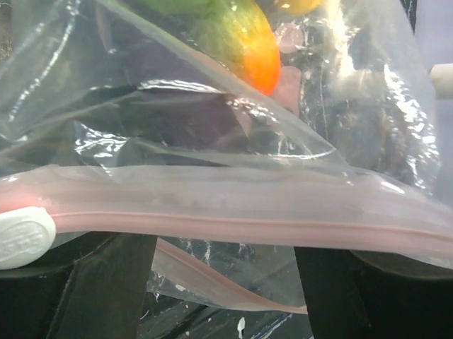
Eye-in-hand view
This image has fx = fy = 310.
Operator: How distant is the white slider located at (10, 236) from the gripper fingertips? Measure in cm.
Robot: 9.3 cm.
